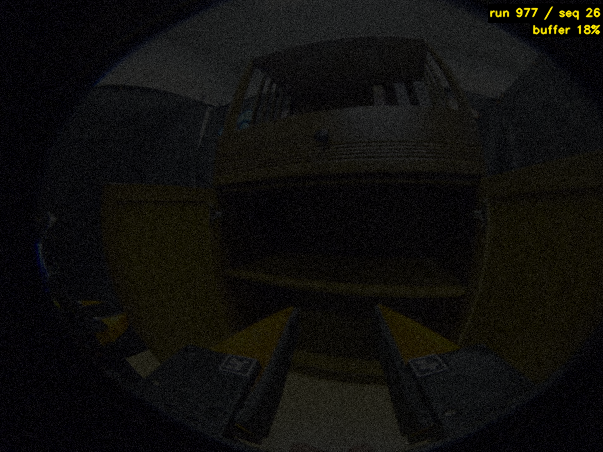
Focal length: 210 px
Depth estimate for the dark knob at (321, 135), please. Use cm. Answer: 33.3 cm
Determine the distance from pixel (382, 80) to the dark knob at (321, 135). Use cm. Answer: 70.8 cm
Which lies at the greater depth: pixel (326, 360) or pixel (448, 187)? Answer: pixel (326, 360)
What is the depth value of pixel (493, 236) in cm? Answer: 19.4 cm
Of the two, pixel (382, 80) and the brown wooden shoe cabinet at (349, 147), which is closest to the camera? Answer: the brown wooden shoe cabinet at (349, 147)
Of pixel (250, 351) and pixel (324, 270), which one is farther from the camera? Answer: pixel (324, 270)
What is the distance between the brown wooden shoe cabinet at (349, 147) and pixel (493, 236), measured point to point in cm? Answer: 29.3 cm
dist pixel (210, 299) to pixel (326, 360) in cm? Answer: 33.3 cm
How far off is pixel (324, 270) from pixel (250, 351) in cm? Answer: 38.1 cm
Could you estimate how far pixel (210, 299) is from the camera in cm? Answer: 42.7 cm
